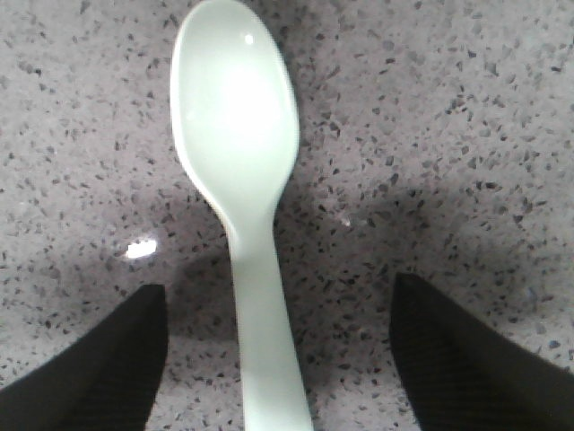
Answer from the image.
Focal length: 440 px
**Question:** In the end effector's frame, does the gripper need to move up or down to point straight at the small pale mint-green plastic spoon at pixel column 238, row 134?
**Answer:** Up

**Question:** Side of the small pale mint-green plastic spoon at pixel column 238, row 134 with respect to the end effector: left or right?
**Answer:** Left

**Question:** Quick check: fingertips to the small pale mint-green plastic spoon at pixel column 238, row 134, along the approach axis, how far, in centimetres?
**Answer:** 1.1 centimetres

